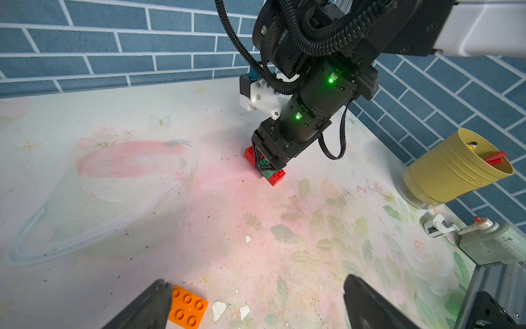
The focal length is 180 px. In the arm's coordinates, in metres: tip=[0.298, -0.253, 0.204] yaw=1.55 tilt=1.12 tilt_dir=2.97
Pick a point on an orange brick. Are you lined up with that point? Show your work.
Orange brick: pixel (188, 308)
Where the gripper would land, going straight down: (215, 304)
Error right in the image ≈ -0.034 m
Error up in the image ≈ -0.005 m
Image right, in the arm's axes = (cos(yaw), sin(yaw)) = (cos(1.55), sin(1.55)) = (0.021, 1.000)
Image up, in the arm's axes = (-sin(yaw), cos(yaw)) = (-1.000, 0.021)
Move = error right · image right + error up · image up = -0.034 · (0.021, 1.000) + (-0.005) · (-1.000, 0.021) = (0.004, -0.034) m
Goal = tip + move = (0.298, -0.253) + (0.004, -0.034) = (0.302, -0.287) m
Length of the move = √(0.004² + (-0.034)²) = 0.034 m
Lined up (within 0.02 m)? 0.034 ≥ 0.02, so no
